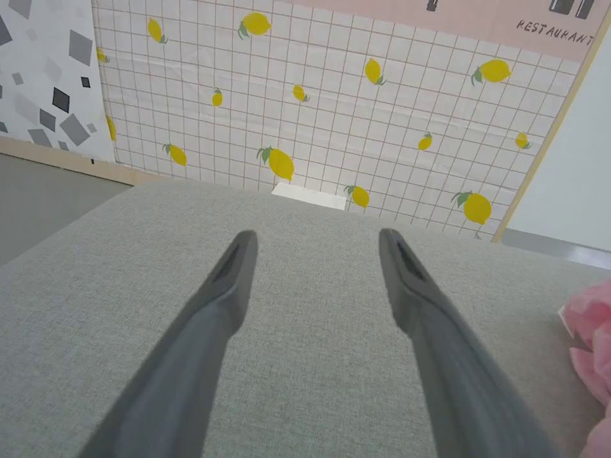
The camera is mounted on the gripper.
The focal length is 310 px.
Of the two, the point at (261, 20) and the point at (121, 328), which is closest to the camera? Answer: the point at (121, 328)
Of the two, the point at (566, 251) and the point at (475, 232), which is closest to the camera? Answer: the point at (475, 232)
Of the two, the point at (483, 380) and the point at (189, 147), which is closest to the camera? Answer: the point at (483, 380)
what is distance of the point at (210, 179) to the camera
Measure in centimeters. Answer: about 99.8 centimeters
